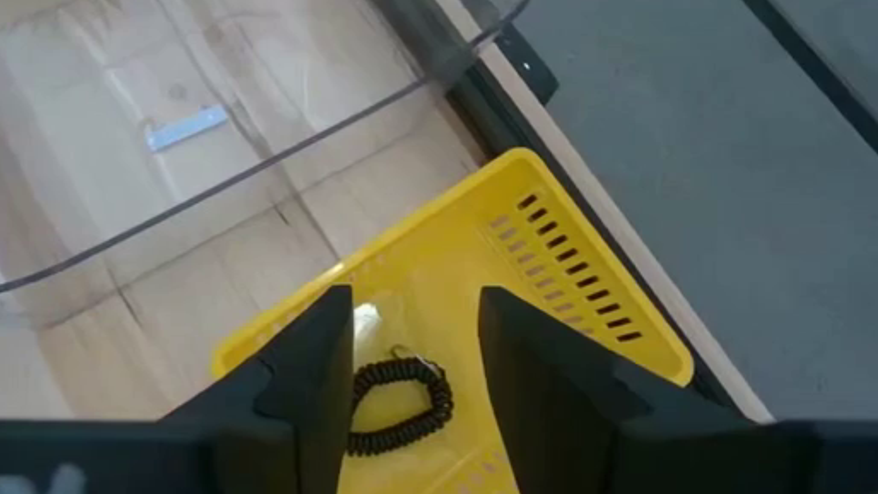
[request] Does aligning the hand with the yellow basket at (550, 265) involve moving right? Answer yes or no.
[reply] yes
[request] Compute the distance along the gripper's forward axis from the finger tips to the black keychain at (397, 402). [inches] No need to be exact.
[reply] 4 inches
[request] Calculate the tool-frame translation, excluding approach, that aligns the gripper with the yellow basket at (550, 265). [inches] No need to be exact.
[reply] 3 inches right, then 2 inches down
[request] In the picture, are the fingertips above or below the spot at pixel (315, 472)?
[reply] above
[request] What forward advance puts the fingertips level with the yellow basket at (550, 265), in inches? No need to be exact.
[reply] 5 inches
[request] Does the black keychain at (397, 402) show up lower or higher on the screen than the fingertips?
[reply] lower
